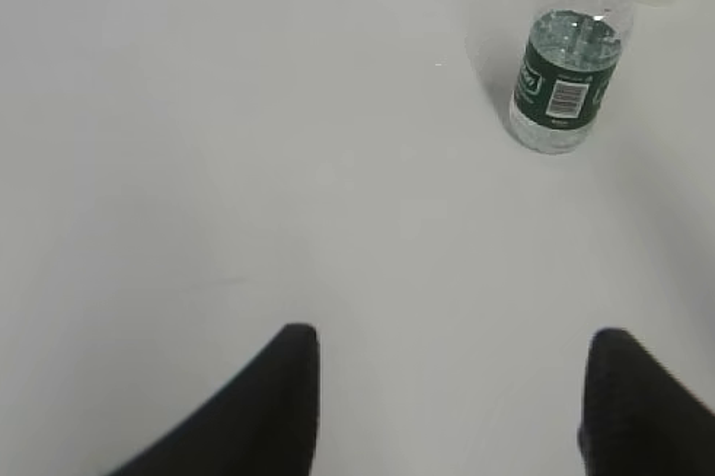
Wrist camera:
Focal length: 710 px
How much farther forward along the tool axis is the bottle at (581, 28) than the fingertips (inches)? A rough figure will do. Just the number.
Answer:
11
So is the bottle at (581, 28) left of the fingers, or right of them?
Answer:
right
